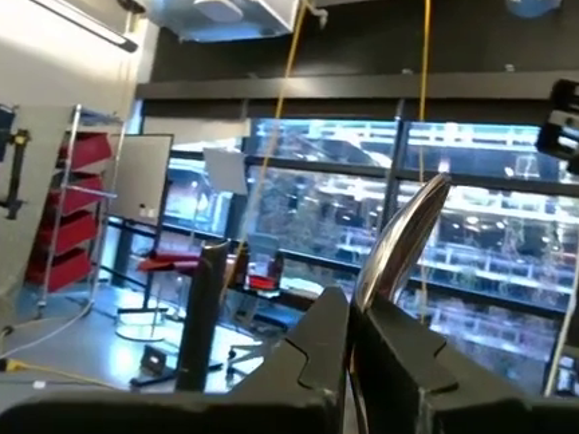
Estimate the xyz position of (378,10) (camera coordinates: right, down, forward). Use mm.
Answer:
(737, -1710, 3599)

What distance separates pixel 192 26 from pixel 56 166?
1816 millimetres

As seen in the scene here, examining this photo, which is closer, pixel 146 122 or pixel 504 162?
pixel 504 162

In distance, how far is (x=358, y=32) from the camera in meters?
3.659

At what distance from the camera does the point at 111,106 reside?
170.26 inches

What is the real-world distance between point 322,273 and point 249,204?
97.1cm

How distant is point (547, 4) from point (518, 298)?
1894mm

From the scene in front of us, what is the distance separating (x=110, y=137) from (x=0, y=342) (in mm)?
1854

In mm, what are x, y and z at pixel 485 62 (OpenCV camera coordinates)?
(1406, -1108, 3088)

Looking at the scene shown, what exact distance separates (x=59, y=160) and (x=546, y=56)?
3681 mm

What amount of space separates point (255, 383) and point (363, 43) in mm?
3901

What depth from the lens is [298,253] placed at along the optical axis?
3743 millimetres

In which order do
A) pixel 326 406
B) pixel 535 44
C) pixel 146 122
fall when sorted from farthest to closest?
1. pixel 146 122
2. pixel 535 44
3. pixel 326 406

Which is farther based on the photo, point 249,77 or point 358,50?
point 249,77

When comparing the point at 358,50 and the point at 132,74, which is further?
the point at 132,74

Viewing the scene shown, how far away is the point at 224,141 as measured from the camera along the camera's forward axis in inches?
168.95

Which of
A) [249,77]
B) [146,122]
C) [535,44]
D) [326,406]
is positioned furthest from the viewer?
[146,122]

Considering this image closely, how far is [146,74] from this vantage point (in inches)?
190.11

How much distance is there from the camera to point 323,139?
3785 mm

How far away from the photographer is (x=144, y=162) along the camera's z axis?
393.6 cm

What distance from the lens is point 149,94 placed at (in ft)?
15.763

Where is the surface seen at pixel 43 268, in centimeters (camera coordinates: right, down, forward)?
(-199.5, 42.0, 354.1)

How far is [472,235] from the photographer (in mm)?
3206
